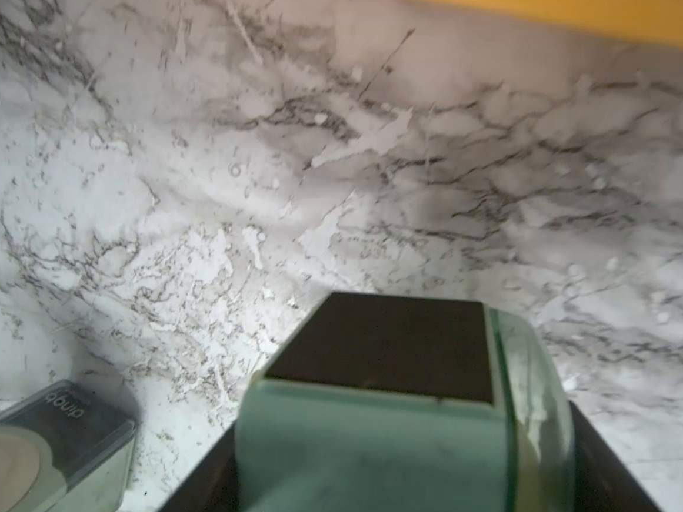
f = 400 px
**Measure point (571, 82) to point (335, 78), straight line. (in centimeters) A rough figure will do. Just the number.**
9

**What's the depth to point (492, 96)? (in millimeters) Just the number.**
139

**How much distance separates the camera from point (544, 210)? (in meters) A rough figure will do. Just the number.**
0.14

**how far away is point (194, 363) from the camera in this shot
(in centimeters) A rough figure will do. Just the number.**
23

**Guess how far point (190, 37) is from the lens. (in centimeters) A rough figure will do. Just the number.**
18

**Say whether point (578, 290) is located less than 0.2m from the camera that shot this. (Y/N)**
Y

